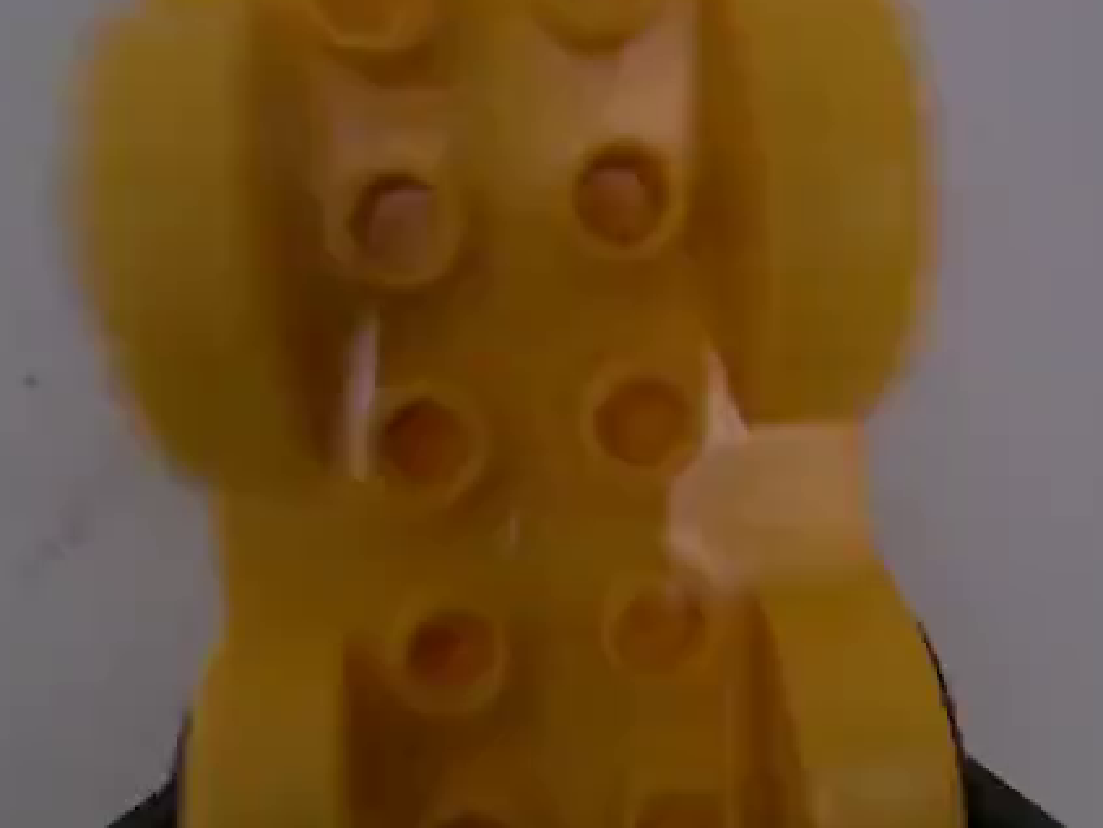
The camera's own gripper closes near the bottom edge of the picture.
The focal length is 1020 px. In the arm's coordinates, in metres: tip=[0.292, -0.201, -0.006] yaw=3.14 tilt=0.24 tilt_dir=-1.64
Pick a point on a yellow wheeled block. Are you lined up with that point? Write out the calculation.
Yellow wheeled block: pixel (495, 201)
Going straight down, the gripper lands at: (579, 813)
Gap right in the picture ≈ -0.006 m
Gap up in the picture ≈ 0.055 m
Picture right, in the arm's axes = (cos(yaw), sin(yaw)) = (cos(3.14), sin(3.14)) = (-1.000, 0.002)
Picture up, in the arm's axes = (-sin(yaw), cos(yaw)) = (-0.002, -1.000)
Move = gap right · picture right + gap up · picture up = -0.006 · (-1.000, 0.002) + 0.055 · (-0.002, -1.000) = (0.006, -0.055) m
Target = tip + move = (0.292, -0.201) + (0.006, -0.055) = (0.298, -0.256) m
Length of the move = √(0.006² + (-0.055)²) = 0.055 m
Lined up (within 0.02 m)? 0.055 ≥ 0.02, so no
